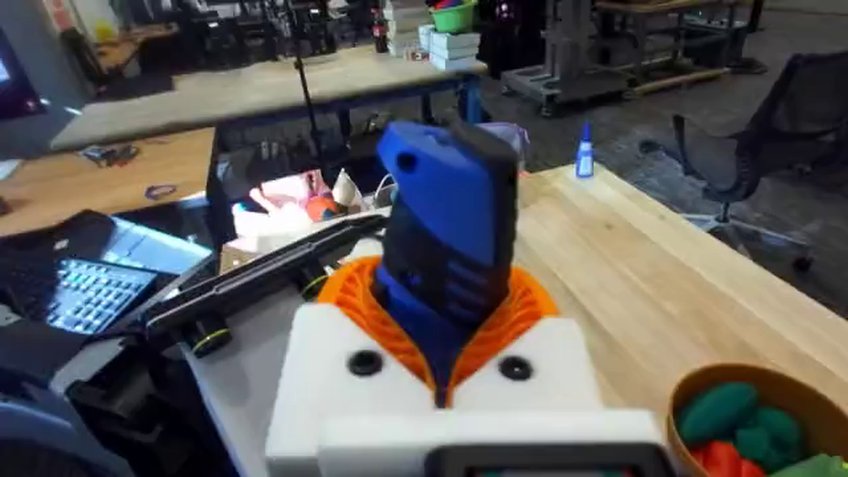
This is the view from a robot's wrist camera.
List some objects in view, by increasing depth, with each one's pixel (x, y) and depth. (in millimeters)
1. brown bowl: [824, 424], 401 mm
2. green toy vegetable: [753, 444], 402 mm
3. green toy vegetable: [779, 424], 408 mm
4. green toy vegetable: [714, 414], 416 mm
5. blue glue bottle: [584, 158], 957 mm
6. black office chair: [803, 119], 1495 mm
7. white book stack: [445, 51], 2003 mm
8. dark bottle: [379, 27], 2358 mm

